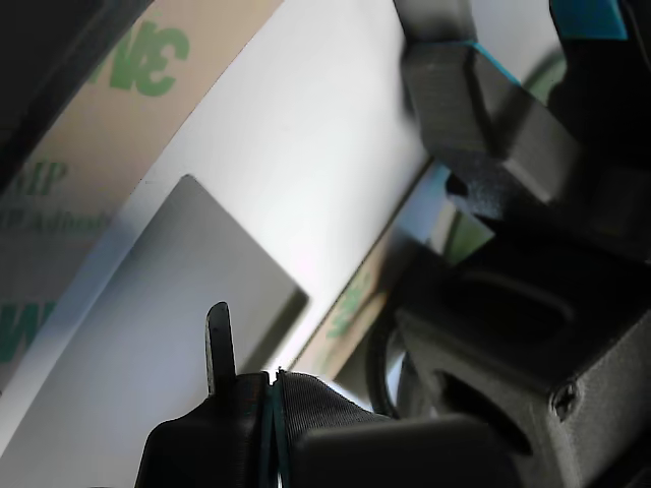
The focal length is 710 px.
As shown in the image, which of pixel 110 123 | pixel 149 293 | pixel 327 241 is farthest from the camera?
pixel 327 241

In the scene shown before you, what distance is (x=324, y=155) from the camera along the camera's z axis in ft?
0.556

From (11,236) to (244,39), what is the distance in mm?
56

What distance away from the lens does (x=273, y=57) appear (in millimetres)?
135

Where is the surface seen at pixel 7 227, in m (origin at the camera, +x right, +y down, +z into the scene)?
(-0.052, -0.005, 0.098)

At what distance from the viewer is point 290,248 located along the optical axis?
17.8 cm

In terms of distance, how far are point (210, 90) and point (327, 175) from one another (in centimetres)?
5.6

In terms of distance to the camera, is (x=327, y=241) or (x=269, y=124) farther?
(x=327, y=241)

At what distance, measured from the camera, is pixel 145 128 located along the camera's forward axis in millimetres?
114

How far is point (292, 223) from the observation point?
0.173m

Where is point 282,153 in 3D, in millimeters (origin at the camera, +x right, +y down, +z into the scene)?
(-12, -24, 155)

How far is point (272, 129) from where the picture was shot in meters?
0.147

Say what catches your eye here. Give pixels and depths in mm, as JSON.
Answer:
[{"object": "grey rectangle", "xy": [153, 305], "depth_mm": 143}]

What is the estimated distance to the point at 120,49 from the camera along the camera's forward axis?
0.100m

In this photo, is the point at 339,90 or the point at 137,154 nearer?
the point at 137,154

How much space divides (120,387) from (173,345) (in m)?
0.017

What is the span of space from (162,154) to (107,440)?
0.072 metres

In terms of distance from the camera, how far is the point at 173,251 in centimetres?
14.0
